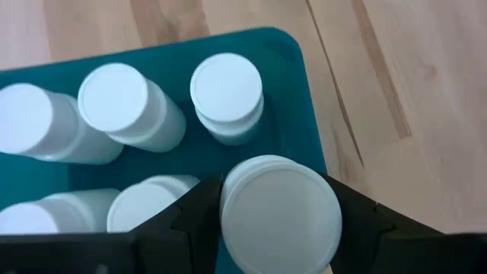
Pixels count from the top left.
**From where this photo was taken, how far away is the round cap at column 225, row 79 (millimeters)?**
Estimated at 126 mm.

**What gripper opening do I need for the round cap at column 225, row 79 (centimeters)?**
Best guess: 3.6 cm.

